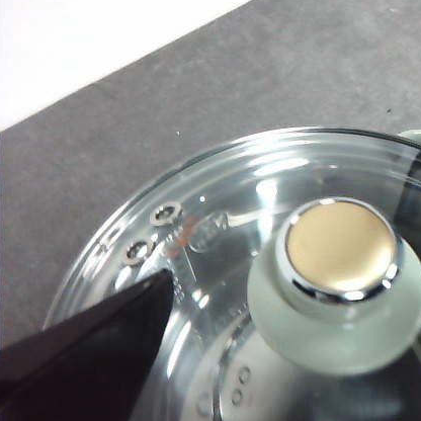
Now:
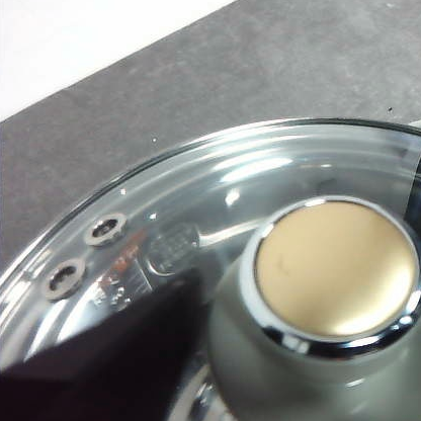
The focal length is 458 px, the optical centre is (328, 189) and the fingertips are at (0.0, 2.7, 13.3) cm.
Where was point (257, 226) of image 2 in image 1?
[280, 212]
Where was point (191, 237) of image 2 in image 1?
[222, 221]
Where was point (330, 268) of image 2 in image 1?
[336, 247]
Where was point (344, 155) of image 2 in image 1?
[348, 158]
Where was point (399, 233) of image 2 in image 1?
[385, 226]
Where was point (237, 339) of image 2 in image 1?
[270, 291]
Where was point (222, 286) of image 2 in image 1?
[260, 256]
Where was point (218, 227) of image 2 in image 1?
[248, 210]
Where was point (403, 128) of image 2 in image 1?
[397, 138]
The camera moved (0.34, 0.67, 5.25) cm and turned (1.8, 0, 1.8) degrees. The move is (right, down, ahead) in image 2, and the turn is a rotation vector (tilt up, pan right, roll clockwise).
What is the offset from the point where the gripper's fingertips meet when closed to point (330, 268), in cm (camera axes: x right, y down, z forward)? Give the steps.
Same point in image 1: (336, 247)
Lens distortion: small
With the camera's turn undone = (336, 247) rotated by (-1.8, 0, -1.8) degrees = (338, 261)
Shift in x = 338 − 330 = 8 px, too small to triangulate
Estimated depth ≈ 11.1 cm
Right of the camera = (x − centre x) × depth / focal length = (330 − 328) × 11.1 / 458 = 0.0 cm
Down from the camera = (y − centre y) × depth / focal length = (268 − 189) × 11.1 / 458 = 1.9 cm
From the fingertips = (right, down, depth) − fingertips = (0.0, 1.9, 11.1) − (0.0, 2.7, 13.3) = (0.0, -0.8, -2.2) cm
Between the fingers? maybe
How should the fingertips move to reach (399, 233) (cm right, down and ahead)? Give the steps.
Same point in image 1: (385, 226)
Lens distortion: small, but the point shifts too little to triangulate reliably
Estimated depth ≈ 11.8 cm
Right of the camera = (x − centre x) × depth / focal length = (399 − 328) × 11.8 / 458 = 1.8 cm
Down from the camera = (y − centre y) × depth / focal length = (233 − 189) × 11.8 / 458 = 1.1 cm
From the fingertips = (right, down, depth) − fingertips = (1.8, 1.1, 11.8) − (0.0, 2.7, 13.3) = (1.8, -1.6, -1.5) cm
Between the fingers? no
